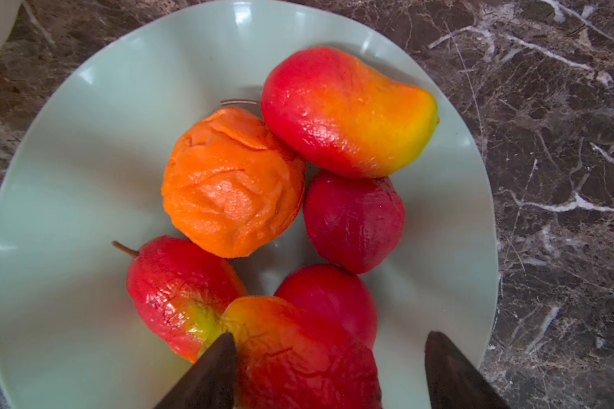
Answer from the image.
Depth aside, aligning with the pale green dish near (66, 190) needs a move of 121 millimetres left and 31 millimetres up.
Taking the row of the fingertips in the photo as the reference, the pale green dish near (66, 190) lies above it.
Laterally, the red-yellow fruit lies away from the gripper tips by 9 millimetres left.
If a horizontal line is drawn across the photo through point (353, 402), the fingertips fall above it.
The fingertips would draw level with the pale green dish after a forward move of 48 millimetres.
